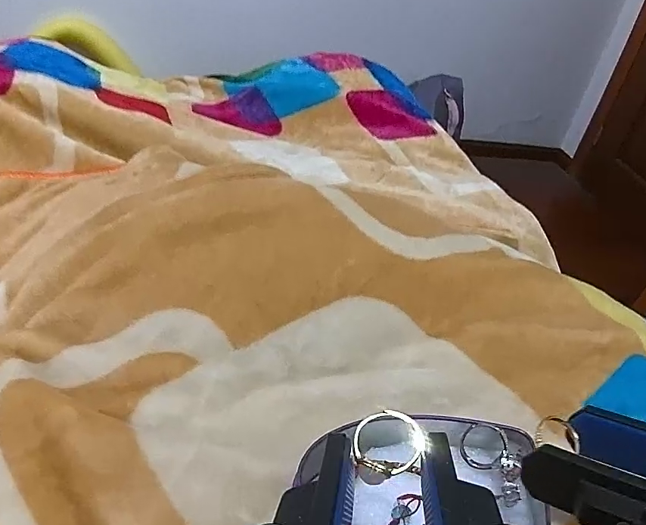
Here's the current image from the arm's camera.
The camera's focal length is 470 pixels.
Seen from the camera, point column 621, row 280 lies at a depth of 55 inches.
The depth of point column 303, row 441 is 8 inches.
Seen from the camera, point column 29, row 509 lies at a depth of 5 inches.
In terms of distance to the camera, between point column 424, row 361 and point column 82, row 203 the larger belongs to point column 82, row 203.
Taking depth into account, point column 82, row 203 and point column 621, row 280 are 65 inches apart.
